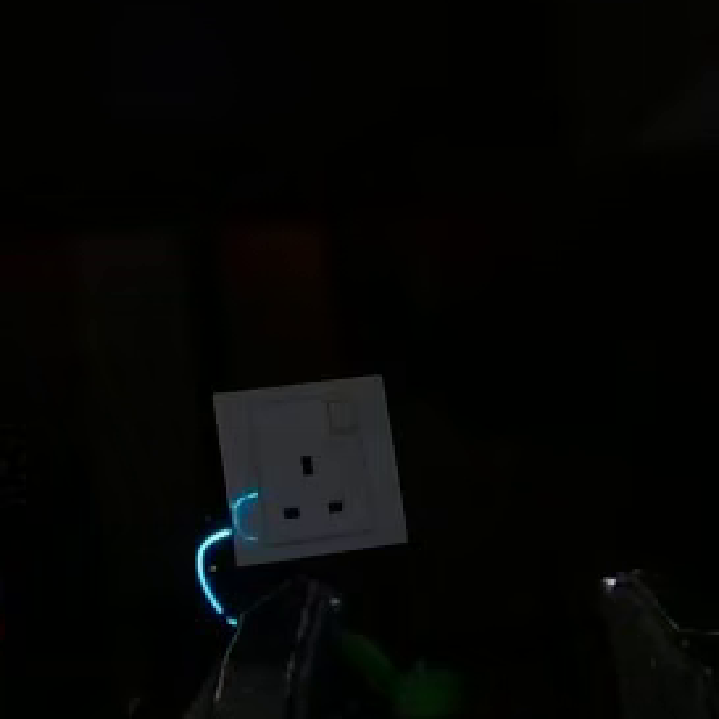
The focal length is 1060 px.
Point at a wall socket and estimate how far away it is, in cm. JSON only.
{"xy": [306, 446], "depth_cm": 52.0}
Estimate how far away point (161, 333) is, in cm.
52.4
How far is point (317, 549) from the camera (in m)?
0.514
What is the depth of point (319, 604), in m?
0.105
